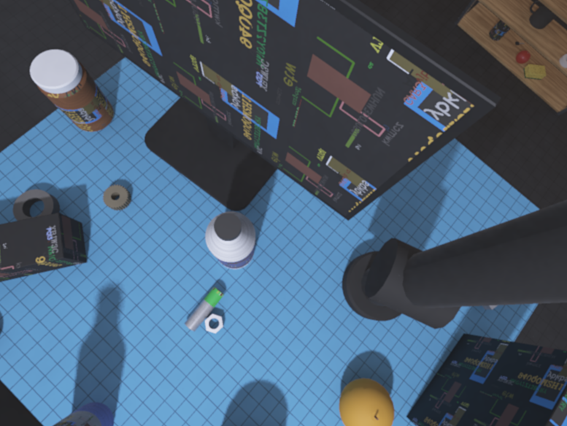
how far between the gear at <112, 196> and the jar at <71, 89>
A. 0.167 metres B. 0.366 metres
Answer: A
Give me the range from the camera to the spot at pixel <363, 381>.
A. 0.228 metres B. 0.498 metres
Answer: B
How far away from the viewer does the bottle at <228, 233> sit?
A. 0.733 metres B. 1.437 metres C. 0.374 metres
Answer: C
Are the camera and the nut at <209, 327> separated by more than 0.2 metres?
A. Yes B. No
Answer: A
